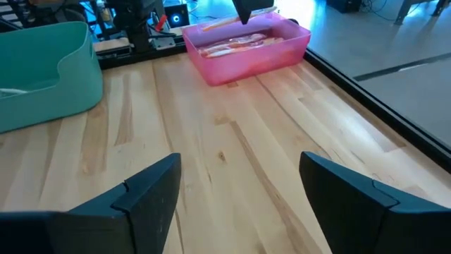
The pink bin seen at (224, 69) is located 376 mm from the end effector's fingertips.
